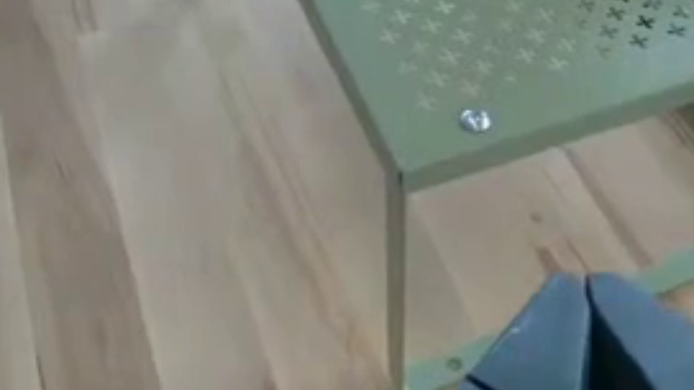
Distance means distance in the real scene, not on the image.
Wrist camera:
> Report the point-to-point distance between pixel (254,162) and pixel (201,381).
120 millimetres
> Report the point-to-point distance between pixel (1,334) and pixel (262,147).
145 millimetres
> Report the point-to-point distance between pixel (536,250) and pixel (170,85).
221 millimetres
> what depth is pixel (170,85) at
479 millimetres
> Which has the larger depth value, pixel (285,19) or pixel (536,250)?
pixel (285,19)
> Pixel (262,147) or pixel (201,381), farther from camera?
pixel (262,147)
> How far into the scene is pixel (254,162), counting from the camera?
443 millimetres
